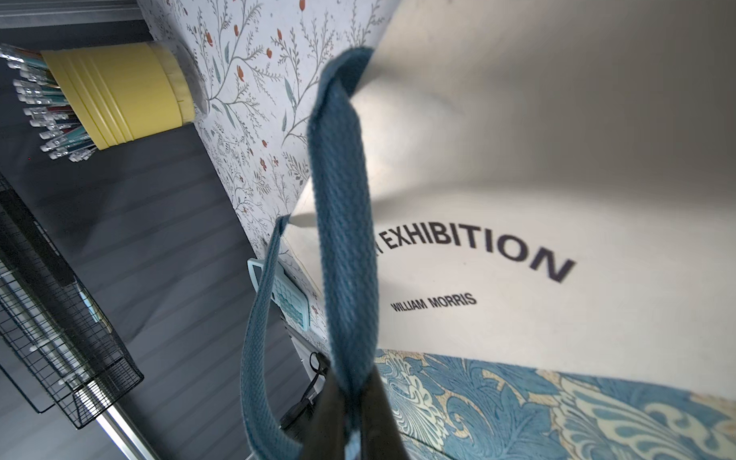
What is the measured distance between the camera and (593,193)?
10.5 cm

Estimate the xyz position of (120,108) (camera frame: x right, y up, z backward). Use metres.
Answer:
(-0.317, 0.145, -0.327)

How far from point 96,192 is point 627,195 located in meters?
0.729

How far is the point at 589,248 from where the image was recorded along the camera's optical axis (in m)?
0.114

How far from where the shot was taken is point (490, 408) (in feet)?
0.743

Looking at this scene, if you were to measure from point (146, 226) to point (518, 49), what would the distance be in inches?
27.07

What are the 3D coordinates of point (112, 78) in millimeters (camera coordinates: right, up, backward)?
(-319, 176, -318)

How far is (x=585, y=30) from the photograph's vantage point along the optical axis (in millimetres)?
85

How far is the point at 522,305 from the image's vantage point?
0.153 m

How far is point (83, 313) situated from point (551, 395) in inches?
28.15

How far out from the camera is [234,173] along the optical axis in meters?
0.480

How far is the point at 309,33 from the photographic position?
0.189 metres

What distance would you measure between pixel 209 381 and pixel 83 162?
1.703ft

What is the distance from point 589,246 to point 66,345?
29.48 inches

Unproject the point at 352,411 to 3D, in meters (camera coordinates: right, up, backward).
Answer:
(-0.004, -0.045, -0.073)

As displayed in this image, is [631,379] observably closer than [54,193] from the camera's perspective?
Yes

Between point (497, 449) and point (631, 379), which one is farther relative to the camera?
point (497, 449)

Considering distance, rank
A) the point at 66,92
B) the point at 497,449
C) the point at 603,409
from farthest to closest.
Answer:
the point at 66,92 → the point at 497,449 → the point at 603,409

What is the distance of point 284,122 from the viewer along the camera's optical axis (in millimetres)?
271

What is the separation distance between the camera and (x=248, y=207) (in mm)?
504

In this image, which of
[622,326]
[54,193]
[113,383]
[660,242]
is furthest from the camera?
[113,383]

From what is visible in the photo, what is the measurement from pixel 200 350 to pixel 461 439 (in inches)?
24.06

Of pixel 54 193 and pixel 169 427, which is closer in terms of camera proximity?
pixel 54 193
